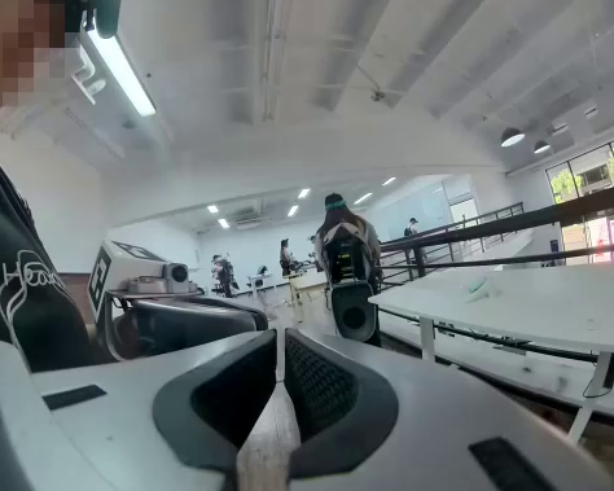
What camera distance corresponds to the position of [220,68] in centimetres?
164.1

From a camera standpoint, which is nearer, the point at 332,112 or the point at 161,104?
the point at 161,104

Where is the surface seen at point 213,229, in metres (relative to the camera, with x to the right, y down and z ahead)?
(-2.495, -0.409, 4.815)

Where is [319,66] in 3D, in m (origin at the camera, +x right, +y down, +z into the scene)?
(0.238, -2.424, 2.097)

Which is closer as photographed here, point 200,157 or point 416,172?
point 200,157

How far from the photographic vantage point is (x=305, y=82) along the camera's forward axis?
232.3 centimetres

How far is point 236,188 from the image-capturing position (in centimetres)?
265.2

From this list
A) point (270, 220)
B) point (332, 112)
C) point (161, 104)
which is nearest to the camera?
point (161, 104)

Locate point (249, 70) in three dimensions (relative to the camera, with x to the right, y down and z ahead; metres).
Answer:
(-0.628, -2.087, 1.768)

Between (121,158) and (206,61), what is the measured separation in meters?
1.997

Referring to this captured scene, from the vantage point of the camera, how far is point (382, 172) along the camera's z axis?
128.70 inches

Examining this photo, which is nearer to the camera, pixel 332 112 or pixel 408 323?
pixel 408 323

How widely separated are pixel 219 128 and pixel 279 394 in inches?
138.08

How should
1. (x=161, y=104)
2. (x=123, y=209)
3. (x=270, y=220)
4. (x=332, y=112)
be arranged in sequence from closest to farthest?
(x=161, y=104) < (x=123, y=209) < (x=332, y=112) < (x=270, y=220)

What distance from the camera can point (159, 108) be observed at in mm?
1780

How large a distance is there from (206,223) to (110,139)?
3.084 metres

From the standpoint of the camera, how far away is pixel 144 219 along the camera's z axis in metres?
2.348

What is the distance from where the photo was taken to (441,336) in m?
1.706

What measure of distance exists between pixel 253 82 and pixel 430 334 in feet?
9.880

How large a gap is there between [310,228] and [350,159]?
2549 millimetres

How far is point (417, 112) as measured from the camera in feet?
11.559

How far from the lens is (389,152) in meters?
3.292

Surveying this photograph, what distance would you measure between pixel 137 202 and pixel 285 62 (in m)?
2.811
